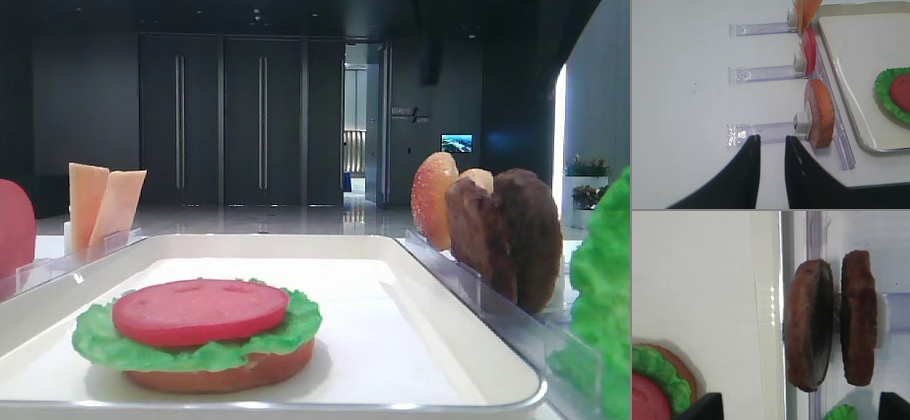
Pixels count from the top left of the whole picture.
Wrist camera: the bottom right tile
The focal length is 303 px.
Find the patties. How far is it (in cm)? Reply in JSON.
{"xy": [859, 316], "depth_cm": 16.7}
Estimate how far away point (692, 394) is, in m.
0.264
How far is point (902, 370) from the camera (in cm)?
27.0
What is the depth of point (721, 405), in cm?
11.8
